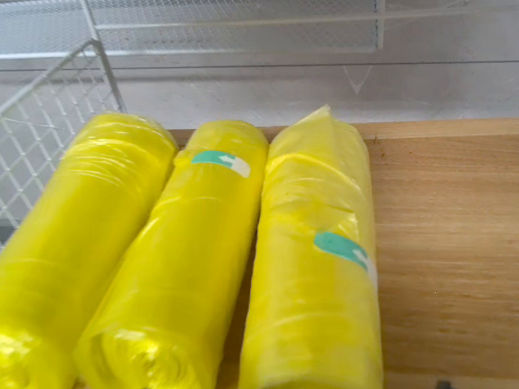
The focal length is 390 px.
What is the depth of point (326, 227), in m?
0.15
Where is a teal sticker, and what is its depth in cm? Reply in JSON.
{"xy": [229, 160], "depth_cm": 19.1}
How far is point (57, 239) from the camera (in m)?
0.16
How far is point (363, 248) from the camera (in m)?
0.15
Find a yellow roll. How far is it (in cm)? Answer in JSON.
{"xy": [6, 344], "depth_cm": 12.8}
